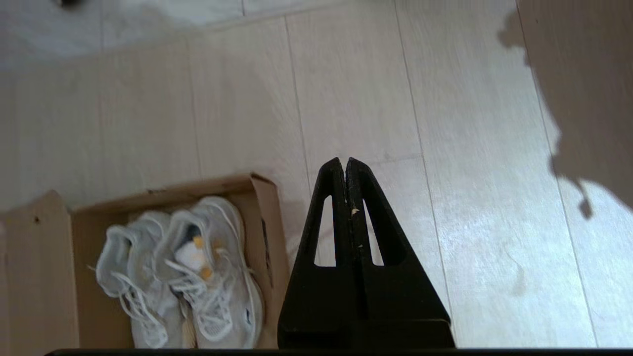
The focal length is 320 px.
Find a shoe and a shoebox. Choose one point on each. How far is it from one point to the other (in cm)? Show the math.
Shoe: at (199, 255), depth ≈ 47.0 cm
Shoebox: at (62, 315), depth ≈ 50.7 cm
Offset in the image plane ≈ 25.8 cm
Depth offset = 50.7 − 47.0 = 3.7 cm
Distance = √(offset in the image plane² + depth offset²) = √(25.8² + 3.7²) = 26.1 cm
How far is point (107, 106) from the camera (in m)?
0.648
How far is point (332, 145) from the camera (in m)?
0.568
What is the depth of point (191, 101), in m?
0.627
